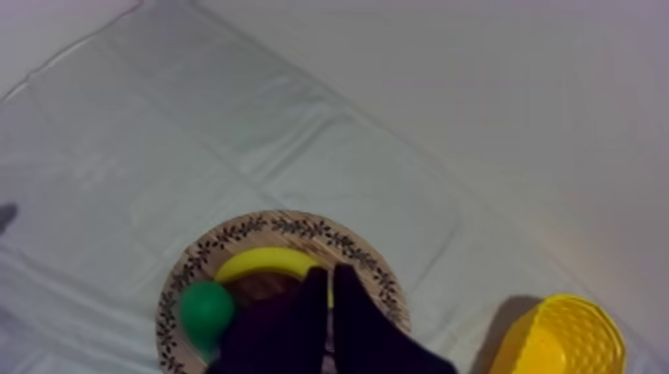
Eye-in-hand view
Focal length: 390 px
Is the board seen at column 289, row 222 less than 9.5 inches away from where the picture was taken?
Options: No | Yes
No
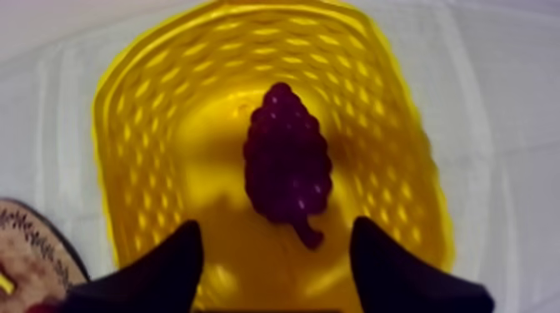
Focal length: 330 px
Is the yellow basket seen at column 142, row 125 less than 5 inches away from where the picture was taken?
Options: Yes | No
No
